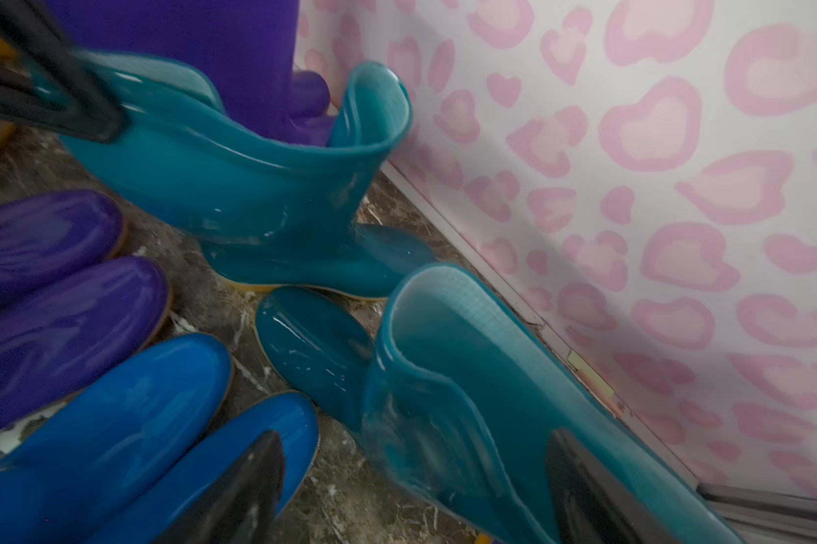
- From the wrist camera, does the purple boot at <23, 357> show up left or right of the gripper?
- left
- How much approach distance remains between the fingertips and the purple boot at <23, 357>?
- 0.125 metres
- Within 0.05 metres, is the end effector aimed at the paper-stuffed teal boot at <266, 199>?
- nope
- Along the direction of approach, how far does the paper-stuffed teal boot at <266, 199> lie ahead of the tips?
- 0.106 metres
